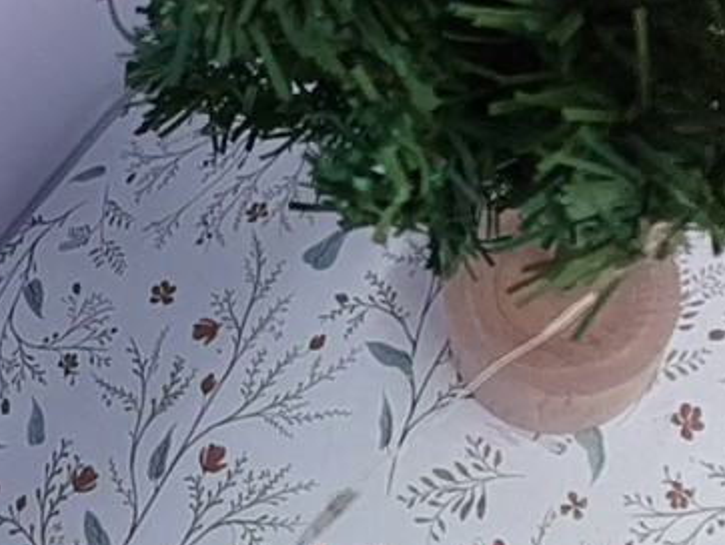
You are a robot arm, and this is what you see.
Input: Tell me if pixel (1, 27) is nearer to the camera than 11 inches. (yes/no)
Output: no
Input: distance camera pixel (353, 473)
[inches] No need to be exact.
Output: 12 inches
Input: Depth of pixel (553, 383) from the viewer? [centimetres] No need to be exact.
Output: 27 centimetres
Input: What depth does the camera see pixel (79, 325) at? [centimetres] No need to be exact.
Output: 39 centimetres
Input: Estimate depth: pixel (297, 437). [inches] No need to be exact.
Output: 13 inches
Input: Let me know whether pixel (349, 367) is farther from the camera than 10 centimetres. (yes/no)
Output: yes
